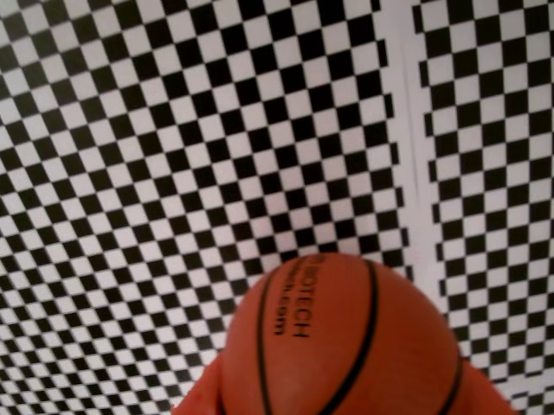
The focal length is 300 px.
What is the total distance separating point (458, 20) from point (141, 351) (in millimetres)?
158

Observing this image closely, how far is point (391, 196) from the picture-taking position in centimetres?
9.8

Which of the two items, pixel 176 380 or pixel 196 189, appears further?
pixel 176 380

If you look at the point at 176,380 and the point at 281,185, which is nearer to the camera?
the point at 281,185

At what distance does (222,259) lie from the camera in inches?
4.28

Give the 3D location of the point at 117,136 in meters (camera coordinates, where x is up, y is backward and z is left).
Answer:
(0.024, -0.097, 0.051)

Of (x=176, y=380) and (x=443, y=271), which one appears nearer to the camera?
(x=443, y=271)

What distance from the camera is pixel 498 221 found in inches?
3.89

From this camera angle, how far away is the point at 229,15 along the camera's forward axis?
0.085m

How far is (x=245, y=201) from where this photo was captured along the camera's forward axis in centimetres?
10.1

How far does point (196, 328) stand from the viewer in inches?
4.69

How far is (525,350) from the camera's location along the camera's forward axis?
11.4cm

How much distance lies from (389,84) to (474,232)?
0.056 metres

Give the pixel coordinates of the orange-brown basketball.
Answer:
[341, 342]

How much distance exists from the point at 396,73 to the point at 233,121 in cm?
5.0

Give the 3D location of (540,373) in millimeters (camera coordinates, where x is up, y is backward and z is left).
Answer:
(-65, -117, -106)

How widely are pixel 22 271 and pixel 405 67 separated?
152 millimetres

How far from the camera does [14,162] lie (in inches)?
3.99
